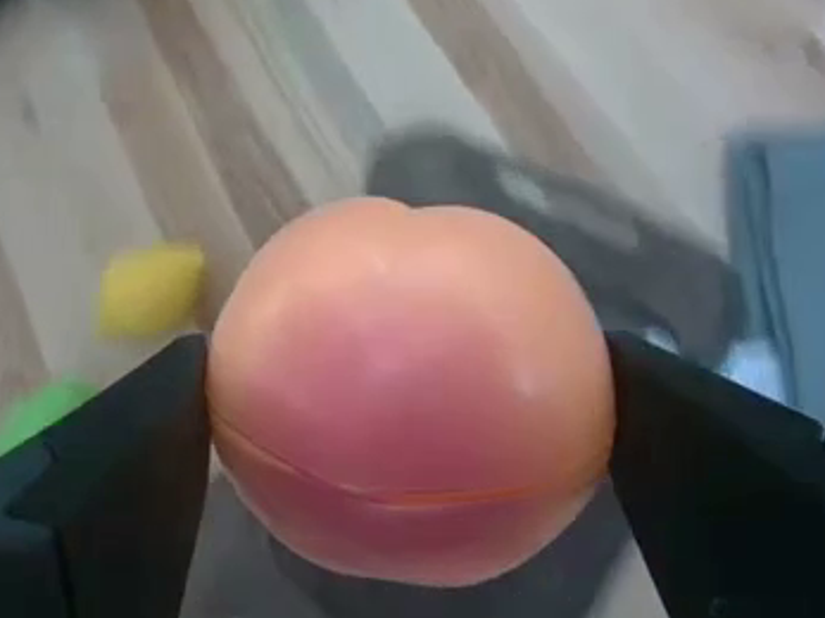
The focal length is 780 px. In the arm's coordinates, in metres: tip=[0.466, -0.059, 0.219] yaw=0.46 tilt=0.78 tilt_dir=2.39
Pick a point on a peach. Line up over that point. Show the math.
Peach: pixel (405, 421)
Going straight down, the gripper lands at: (405, 359)
Error right in the picture ~ 0.006 m
Error up in the picture ~ -0.011 m
Picture right, in the arm's axes = (cos(yaw), sin(yaw)) = (cos(0.46), sin(0.46)) = (0.896, 0.444)
Picture up, in the arm's axes = (-sin(yaw), cos(yaw)) = (-0.444, 0.896)
Move = error right * picture right + error up * picture up = 0.006 * (0.896, 0.444) + (-0.011) * (-0.444, 0.896) = (0.010, -0.007) m
New position = tip + move = (0.466, -0.059) + (0.010, -0.007) = (0.476, -0.066) m
Length of the move = sqrt(0.010**2 + (-0.007)**2) = 0.012 m
Already lined up (within 0.02 m)? 0.012 < 0.02, so yes
